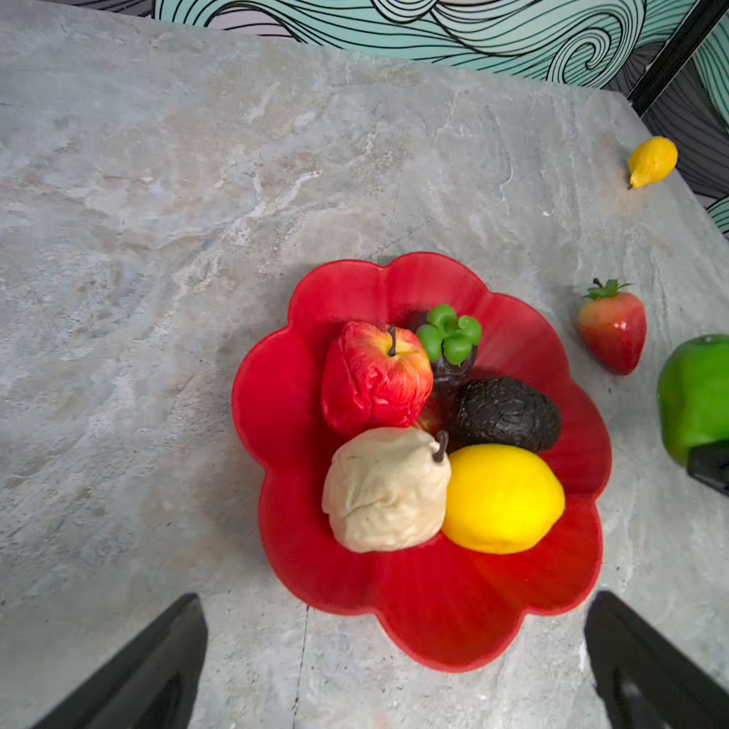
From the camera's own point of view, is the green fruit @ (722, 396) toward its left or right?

right

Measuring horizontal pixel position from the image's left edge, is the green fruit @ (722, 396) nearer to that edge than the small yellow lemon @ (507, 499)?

no

